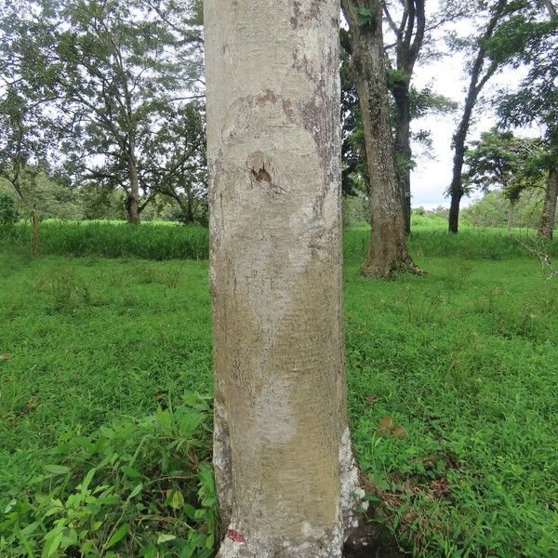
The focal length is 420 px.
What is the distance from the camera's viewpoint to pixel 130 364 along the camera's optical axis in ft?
9.59

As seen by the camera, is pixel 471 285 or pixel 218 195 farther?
pixel 471 285

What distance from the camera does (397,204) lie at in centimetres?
618

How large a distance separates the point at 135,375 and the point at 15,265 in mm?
5264

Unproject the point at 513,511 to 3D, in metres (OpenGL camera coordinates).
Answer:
(0.83, -0.82, -1.48)

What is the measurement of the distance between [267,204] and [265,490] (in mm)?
769

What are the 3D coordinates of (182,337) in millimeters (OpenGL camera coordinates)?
(-777, -469, -3379)

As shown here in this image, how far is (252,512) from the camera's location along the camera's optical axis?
1.17 m

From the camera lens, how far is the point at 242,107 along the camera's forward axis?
1.02 metres

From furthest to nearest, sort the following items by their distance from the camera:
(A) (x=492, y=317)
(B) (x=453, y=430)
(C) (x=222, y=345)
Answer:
(A) (x=492, y=317) > (B) (x=453, y=430) > (C) (x=222, y=345)

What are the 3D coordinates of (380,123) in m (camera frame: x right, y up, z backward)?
(1.46, 2.23, -5.98)

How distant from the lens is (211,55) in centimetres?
111

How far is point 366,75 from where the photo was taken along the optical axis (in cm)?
588

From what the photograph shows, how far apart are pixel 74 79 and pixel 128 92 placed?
292 cm

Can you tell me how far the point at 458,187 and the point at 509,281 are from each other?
29.1 feet

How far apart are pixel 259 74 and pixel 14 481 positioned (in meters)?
1.76

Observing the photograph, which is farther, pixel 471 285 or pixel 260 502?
pixel 471 285

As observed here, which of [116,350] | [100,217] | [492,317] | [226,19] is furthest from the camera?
[100,217]

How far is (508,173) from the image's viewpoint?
1357 cm

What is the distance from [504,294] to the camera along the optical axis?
15.8 feet

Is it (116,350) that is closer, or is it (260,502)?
(260,502)

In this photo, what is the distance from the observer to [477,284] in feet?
18.4

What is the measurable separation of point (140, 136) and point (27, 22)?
19.1 ft
